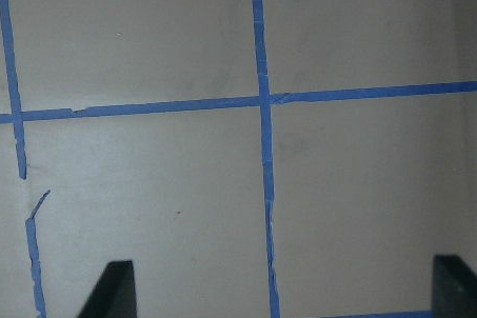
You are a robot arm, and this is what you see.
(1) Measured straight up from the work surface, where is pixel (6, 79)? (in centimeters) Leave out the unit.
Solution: 0.0
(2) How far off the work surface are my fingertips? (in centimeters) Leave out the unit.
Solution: 32.7
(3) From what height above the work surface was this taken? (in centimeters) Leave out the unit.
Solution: 47.8
